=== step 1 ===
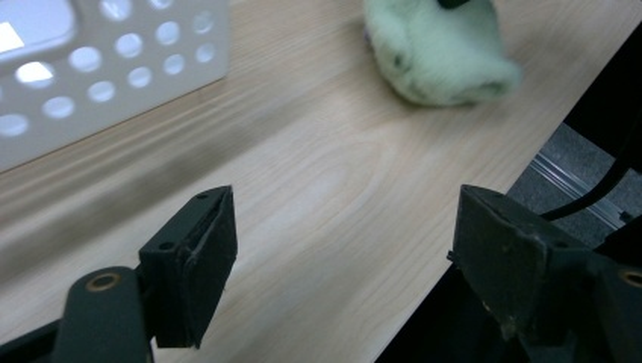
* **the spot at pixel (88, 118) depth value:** 0.128 metres.
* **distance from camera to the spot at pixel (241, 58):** 0.179 metres.
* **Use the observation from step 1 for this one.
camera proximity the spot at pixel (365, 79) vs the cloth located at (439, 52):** The cloth located at (439, 52).
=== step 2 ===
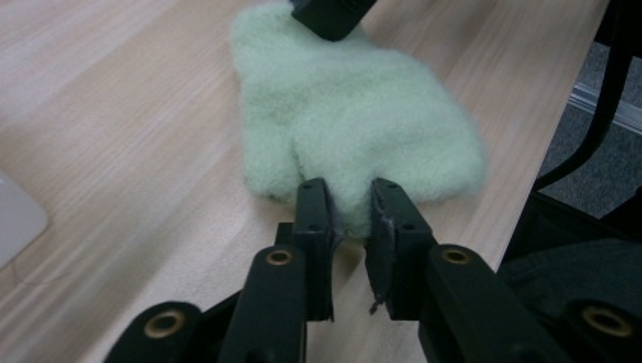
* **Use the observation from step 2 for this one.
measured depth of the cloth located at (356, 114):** 0.117 metres.
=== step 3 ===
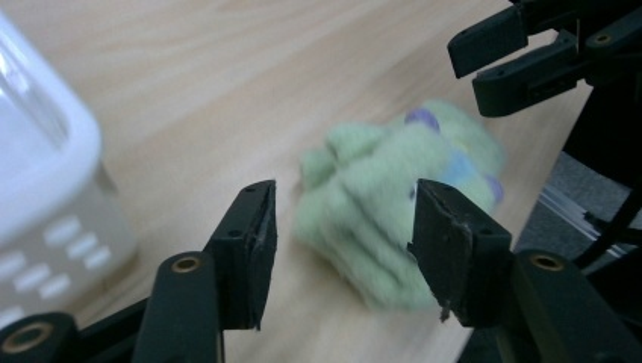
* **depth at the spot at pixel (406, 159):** 0.143 metres.
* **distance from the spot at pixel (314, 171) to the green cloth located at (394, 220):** 0.055 metres.
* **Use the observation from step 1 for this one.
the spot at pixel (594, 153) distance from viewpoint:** 1.167 metres.
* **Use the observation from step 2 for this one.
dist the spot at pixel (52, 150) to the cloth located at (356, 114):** 0.121 metres.
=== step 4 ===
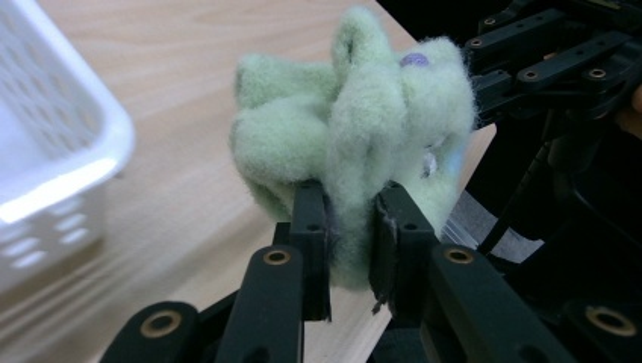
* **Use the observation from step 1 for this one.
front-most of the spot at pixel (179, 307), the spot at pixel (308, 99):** The spot at pixel (179, 307).
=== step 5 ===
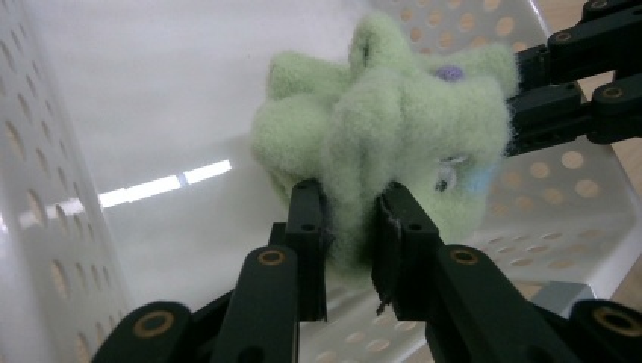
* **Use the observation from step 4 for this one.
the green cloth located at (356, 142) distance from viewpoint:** 0.075 metres.
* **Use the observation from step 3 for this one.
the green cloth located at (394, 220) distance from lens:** 0.134 metres.
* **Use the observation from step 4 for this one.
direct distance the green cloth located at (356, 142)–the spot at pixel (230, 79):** 0.196 metres.
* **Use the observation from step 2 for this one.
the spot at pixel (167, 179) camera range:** 0.127 metres.
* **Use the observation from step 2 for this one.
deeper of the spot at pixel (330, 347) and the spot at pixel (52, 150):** The spot at pixel (52, 150).
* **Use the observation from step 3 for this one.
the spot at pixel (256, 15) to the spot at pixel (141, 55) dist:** 0.087 metres.
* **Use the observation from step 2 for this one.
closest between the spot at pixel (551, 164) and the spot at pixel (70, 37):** The spot at pixel (70, 37).
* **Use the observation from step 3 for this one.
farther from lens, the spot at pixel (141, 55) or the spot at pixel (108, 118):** The spot at pixel (141, 55).
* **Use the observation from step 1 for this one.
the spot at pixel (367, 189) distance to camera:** 0.154 metres.
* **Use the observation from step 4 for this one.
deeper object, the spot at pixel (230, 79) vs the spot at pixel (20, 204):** The spot at pixel (230, 79).
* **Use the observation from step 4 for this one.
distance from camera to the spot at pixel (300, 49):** 0.304 metres.
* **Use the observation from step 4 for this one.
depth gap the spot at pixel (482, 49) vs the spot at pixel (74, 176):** 0.080 metres.
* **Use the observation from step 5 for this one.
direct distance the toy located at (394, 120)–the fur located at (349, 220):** 0.031 metres.
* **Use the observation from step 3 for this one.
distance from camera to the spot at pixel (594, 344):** 0.047 metres.
